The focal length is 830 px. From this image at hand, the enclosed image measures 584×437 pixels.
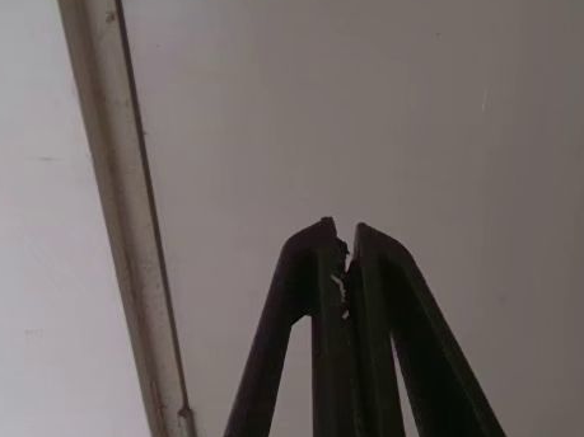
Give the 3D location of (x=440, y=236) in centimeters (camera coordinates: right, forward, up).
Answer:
(12.3, 68.8, -1.6)

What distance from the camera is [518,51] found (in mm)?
587

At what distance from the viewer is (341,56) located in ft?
1.975

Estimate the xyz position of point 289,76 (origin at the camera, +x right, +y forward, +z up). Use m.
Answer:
(-0.002, 0.615, 0.102)

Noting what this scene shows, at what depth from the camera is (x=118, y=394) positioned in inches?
31.65

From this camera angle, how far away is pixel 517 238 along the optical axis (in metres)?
0.683

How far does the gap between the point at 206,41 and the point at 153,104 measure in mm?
70

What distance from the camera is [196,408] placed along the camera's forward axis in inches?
33.52

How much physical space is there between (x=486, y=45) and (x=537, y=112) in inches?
2.63

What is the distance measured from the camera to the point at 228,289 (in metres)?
0.747

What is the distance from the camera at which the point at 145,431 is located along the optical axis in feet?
2.737

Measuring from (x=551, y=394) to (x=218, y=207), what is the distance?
370mm

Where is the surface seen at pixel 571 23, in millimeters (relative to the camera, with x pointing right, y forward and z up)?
(188, 573, 130)

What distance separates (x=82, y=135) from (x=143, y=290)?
0.184m

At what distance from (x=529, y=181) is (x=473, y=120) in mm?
71

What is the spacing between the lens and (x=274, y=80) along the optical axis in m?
0.618

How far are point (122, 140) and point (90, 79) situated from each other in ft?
0.196

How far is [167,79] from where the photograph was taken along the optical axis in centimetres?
62.6
